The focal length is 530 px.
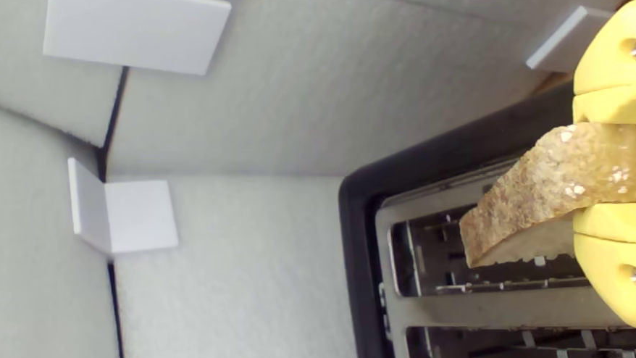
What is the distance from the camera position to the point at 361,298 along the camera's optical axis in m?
0.452

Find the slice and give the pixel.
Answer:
(566, 192)

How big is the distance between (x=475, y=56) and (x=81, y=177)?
399mm

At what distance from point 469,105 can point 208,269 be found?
1.128ft

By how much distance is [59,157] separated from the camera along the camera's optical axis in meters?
0.463

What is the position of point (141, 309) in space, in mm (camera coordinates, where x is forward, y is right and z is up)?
(465, -153, -114)

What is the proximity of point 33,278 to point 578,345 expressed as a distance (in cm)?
39.7

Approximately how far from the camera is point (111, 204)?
50.6 cm

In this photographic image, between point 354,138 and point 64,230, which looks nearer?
point 64,230

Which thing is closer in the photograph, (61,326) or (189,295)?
(61,326)

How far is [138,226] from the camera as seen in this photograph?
0.507 metres

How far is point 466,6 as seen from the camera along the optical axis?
0.495m

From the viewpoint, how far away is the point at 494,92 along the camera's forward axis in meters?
0.623

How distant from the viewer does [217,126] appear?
52.3 centimetres

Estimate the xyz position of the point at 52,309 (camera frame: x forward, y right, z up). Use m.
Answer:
(0.377, -0.188, -0.092)

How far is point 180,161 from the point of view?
549 mm

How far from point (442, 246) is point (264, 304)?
183mm

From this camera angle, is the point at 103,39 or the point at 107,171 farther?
the point at 107,171
